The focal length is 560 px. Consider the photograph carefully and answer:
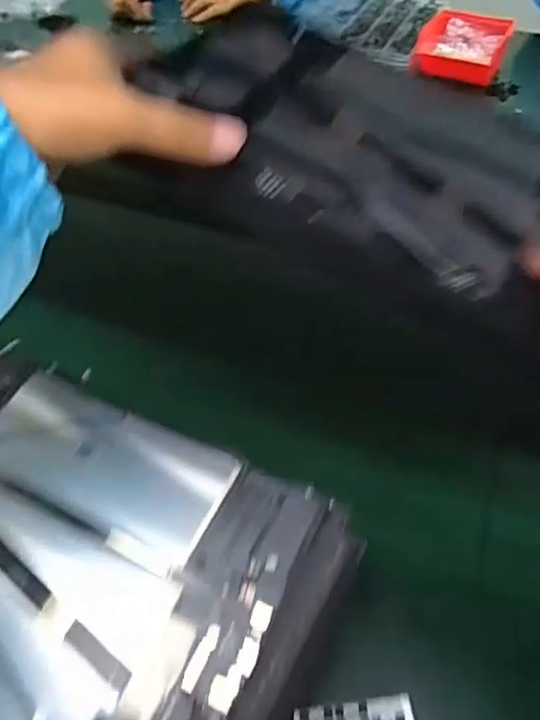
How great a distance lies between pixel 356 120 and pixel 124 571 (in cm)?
24.3

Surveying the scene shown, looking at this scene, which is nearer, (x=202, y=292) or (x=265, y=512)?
(x=265, y=512)

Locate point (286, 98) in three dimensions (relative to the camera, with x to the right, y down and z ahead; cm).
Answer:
(0.9, -13.3, 28.3)

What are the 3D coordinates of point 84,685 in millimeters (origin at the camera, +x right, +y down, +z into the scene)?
(-72, 127, 224)

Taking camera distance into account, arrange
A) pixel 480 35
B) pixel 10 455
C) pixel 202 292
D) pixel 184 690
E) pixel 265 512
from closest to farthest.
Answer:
pixel 184 690, pixel 265 512, pixel 10 455, pixel 202 292, pixel 480 35

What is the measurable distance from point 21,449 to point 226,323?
0.18m

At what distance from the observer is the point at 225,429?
42.3 centimetres

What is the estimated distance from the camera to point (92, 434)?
11.44 inches

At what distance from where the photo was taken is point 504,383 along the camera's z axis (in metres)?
0.38

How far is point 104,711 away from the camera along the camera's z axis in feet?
0.71

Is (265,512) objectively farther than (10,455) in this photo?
No

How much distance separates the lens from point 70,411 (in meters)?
0.30

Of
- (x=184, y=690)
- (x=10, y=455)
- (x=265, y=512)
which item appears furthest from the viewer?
(x=10, y=455)

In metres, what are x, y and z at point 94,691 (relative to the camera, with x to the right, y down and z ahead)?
(-0.068, 0.128, 0.222)

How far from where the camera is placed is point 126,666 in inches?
8.89

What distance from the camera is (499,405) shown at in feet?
1.24

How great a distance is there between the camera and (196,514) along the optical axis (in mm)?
261

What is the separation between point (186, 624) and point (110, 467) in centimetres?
8.5

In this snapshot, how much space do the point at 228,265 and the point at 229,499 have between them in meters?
0.20

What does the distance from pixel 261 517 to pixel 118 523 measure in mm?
66

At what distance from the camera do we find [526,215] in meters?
0.26

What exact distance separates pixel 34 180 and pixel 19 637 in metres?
0.18
